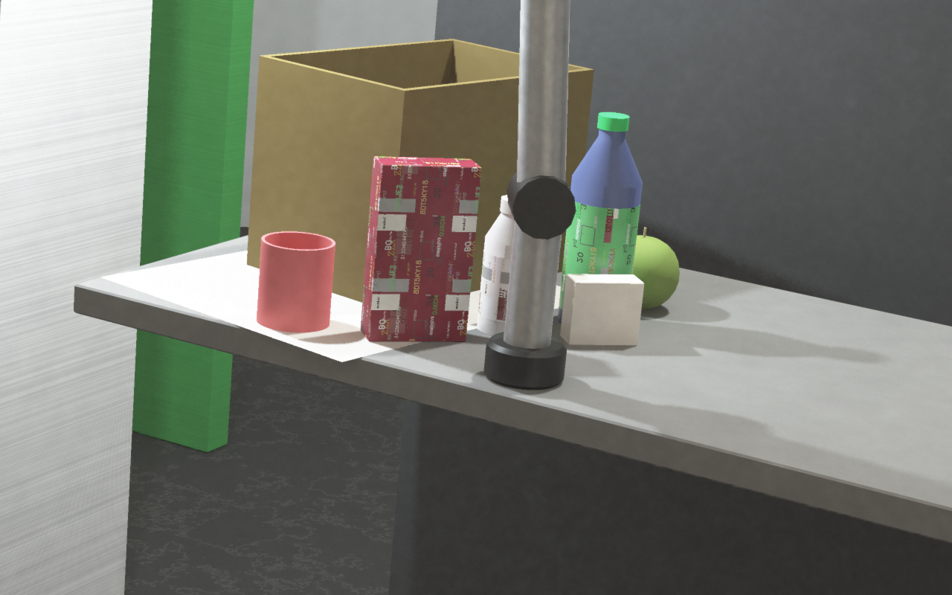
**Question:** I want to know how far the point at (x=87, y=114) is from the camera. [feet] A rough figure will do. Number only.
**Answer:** 9

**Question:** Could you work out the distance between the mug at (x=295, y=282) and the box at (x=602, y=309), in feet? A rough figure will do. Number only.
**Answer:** 1

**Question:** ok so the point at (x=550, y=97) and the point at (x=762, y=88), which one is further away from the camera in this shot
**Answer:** point at (x=762, y=88)

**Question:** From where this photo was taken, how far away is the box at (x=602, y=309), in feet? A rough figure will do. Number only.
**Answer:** 7

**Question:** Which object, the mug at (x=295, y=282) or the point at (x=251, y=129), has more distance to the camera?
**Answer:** point at (x=251, y=129)

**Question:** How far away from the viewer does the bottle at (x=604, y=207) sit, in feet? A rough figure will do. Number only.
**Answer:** 7

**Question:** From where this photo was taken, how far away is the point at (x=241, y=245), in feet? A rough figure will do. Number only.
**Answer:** 8

